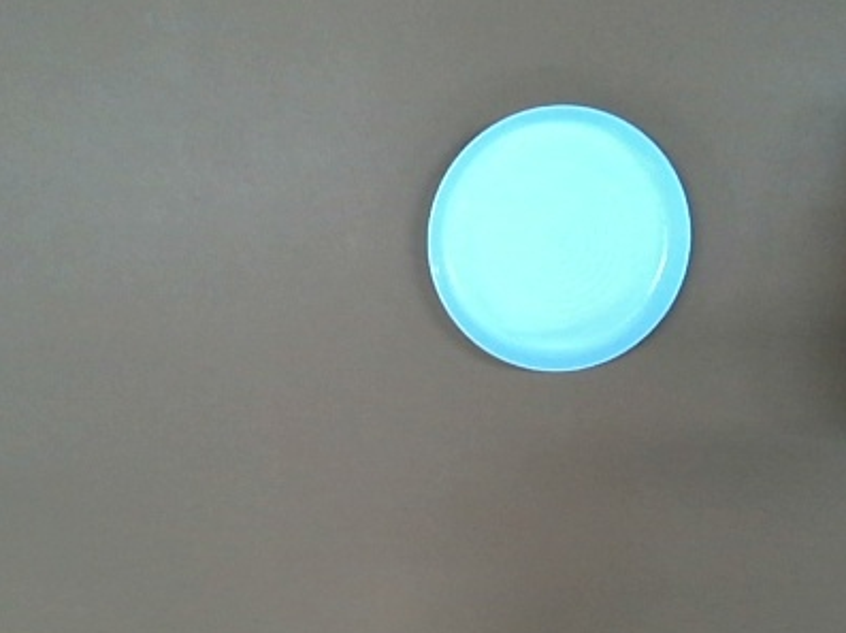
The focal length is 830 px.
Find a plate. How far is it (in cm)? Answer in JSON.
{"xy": [559, 218], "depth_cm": 58.7}
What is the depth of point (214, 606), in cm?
67.6
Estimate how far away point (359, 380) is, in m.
0.628
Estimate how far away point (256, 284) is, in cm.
61.5
